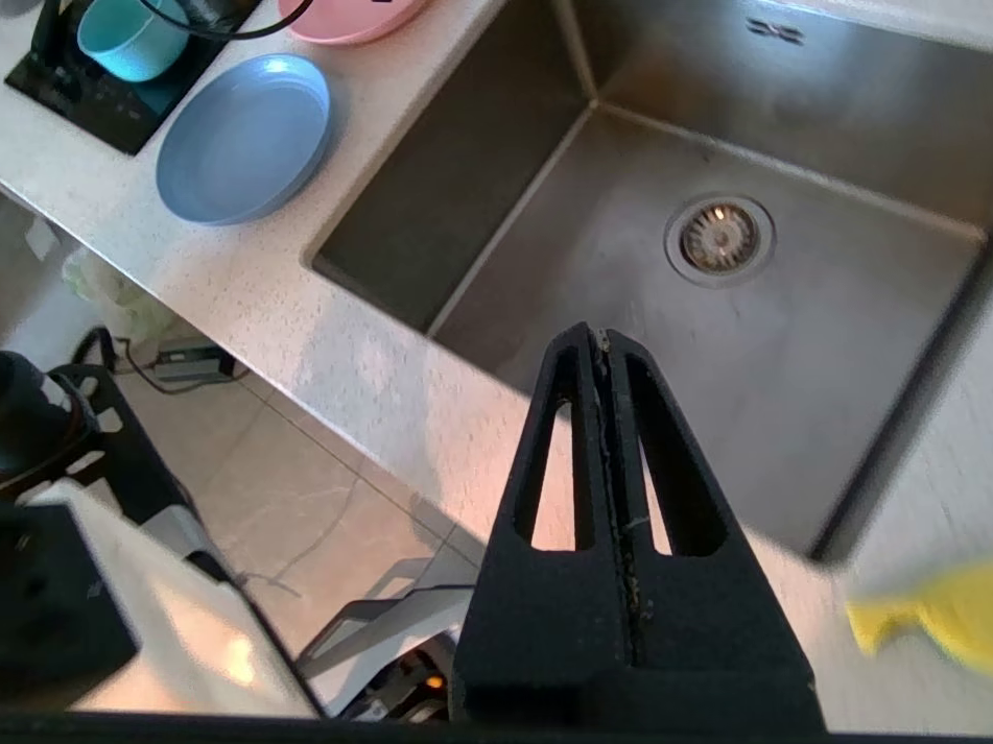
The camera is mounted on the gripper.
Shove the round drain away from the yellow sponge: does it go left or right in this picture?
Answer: left
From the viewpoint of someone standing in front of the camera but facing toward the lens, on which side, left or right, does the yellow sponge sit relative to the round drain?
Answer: left
